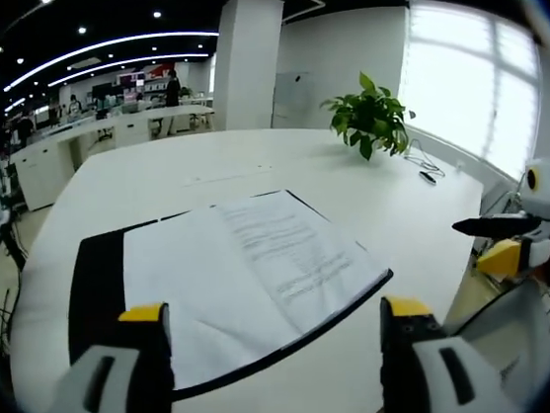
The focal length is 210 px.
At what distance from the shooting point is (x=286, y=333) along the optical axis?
20.0cm

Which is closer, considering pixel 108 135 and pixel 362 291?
pixel 362 291

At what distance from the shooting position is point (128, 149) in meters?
0.761

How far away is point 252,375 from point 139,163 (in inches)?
28.50

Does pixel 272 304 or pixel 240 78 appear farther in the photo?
pixel 240 78

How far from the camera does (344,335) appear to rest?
0.678ft

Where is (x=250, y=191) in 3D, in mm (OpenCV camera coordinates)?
(-59, -37, 495)

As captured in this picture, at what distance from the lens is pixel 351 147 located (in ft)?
3.343

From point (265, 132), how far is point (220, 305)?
1.031 meters

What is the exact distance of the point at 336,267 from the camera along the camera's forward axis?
292 millimetres

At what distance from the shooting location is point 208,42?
4611 millimetres

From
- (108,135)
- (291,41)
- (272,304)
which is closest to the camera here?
(272,304)

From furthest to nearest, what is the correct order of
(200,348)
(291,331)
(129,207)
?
1. (129,207)
2. (291,331)
3. (200,348)

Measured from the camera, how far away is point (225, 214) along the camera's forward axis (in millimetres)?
385

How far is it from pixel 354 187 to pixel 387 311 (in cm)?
54.4

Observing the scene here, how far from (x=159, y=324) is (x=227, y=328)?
0.507 feet

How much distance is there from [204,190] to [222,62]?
2.786m

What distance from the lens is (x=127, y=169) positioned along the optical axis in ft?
1.874

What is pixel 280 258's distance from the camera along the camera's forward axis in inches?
11.90

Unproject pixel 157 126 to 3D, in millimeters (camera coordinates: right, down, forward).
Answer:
(-2588, -1758, 3823)

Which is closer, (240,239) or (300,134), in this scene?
(240,239)

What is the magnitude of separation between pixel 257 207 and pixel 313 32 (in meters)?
3.718

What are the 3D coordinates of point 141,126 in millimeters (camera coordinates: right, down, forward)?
(-1413, -846, 1761)
